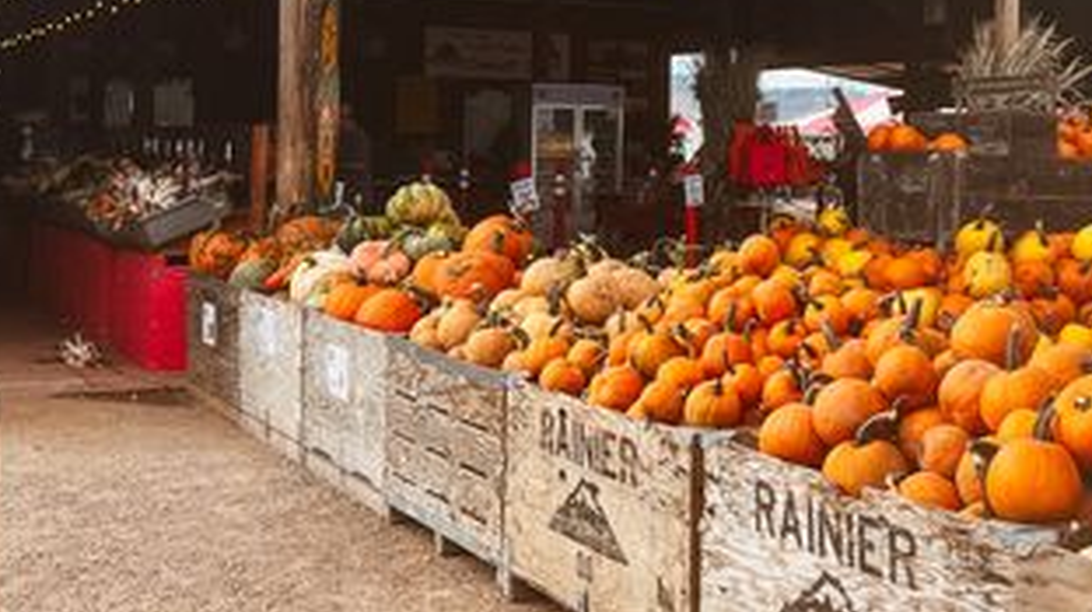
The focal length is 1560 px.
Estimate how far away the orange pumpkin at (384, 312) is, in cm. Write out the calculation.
Edges: (356, 314), (422, 314)
True span: about 30.2 cm
Span in the image = 422 - 356 = 66 px
Depth = focal length * true span / span in the image = 1560 * 30.2 / 66 = 713.8 cm
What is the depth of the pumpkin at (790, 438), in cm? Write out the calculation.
Edges: (756, 444), (824, 444)
True span: about 18.7 cm
Span in the image = 824 - 756 = 68 px
Depth = focal length * true span / span in the image = 1560 * 18.7 / 68 = 429.0 cm
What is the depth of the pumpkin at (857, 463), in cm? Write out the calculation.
Edges: (821, 471), (904, 463)
True span: about 21.6 cm
Span in the image = sqrt((904 - 821)^2 + (471 - 463)^2) = 83 px
Depth = focal length * true span / span in the image = 1560 * 21.6 / 83 = 406.0 cm
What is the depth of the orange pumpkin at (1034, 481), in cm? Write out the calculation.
Edges: (984, 481), (1082, 481)
True span: about 22.8 cm
Span in the image = 1082 - 984 = 98 px
Depth = focal length * true span / span in the image = 1560 * 22.8 / 98 = 362.9 cm
